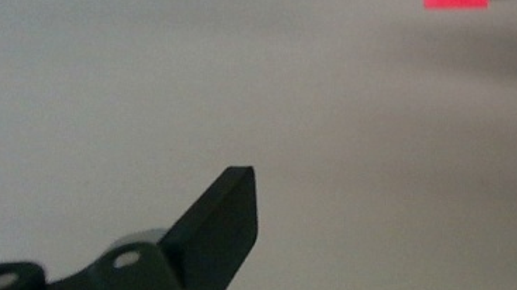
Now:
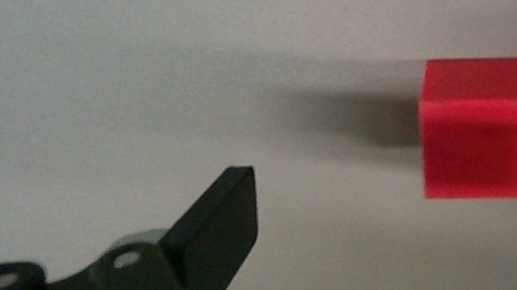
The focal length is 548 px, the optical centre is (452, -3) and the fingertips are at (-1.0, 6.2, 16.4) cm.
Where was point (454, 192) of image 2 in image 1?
[441, 4]
